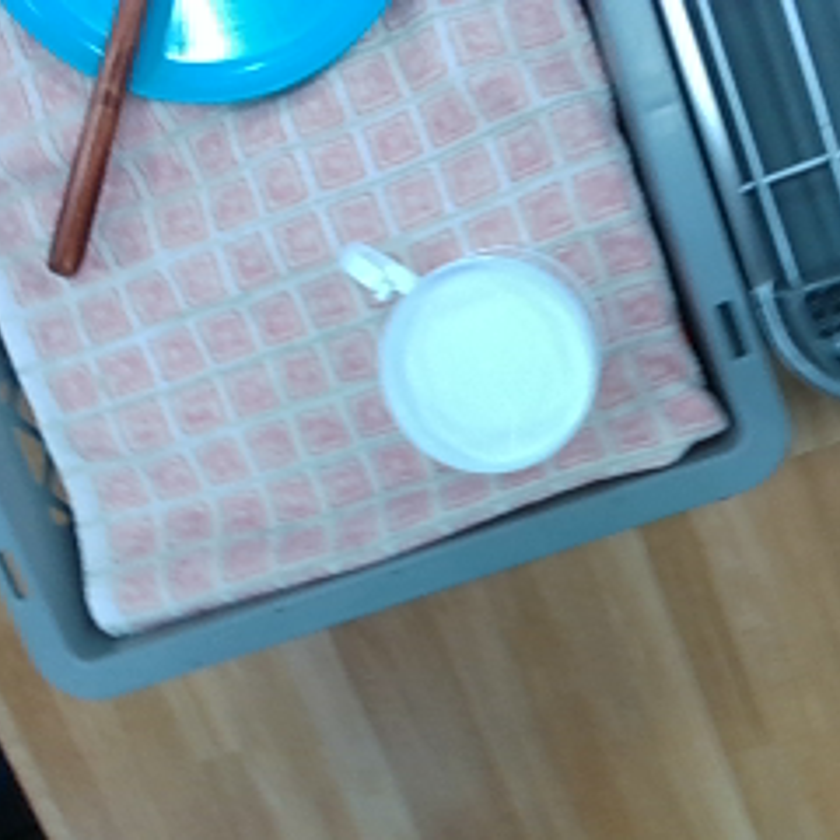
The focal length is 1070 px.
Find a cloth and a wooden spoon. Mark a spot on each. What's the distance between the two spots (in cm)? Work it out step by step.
Cloth: pixel (232, 456), depth ~ 41.6 cm
Wooden spoon: pixel (96, 145), depth ~ 37.9 cm
Gap across the image ~ 11.7 cm
Depth gap = 41.6 - 37.9 = 3.7 cm
Distance = sqrt(gap across the image**2 + depth gap**2) = sqrt(11.7**2 + 3.7**2) = 12.3 cm
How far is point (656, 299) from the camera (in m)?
0.382
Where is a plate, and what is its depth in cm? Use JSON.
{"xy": [208, 50], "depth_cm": 38.0}
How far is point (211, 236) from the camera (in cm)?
40.0
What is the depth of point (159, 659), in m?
0.407
